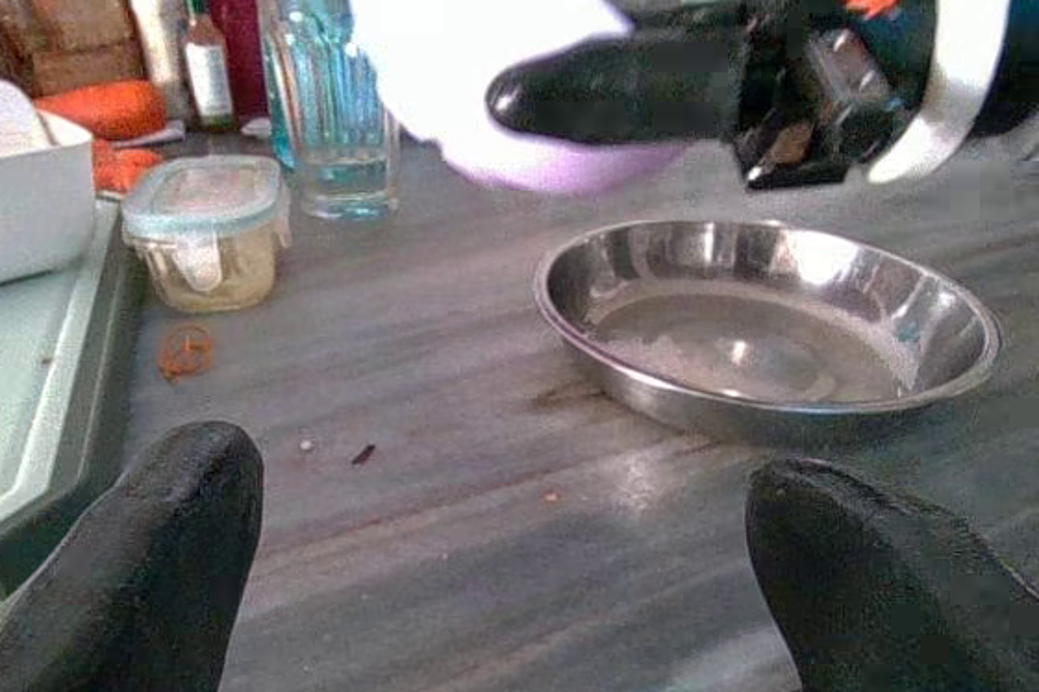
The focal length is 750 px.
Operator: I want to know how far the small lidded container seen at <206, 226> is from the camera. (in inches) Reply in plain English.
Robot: Estimated at 11.8 inches.
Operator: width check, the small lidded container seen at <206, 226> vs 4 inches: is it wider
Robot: No
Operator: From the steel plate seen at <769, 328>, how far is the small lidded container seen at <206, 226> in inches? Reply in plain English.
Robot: About 8.9 inches.
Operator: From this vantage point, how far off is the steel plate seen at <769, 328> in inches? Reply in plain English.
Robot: That's 11.6 inches.
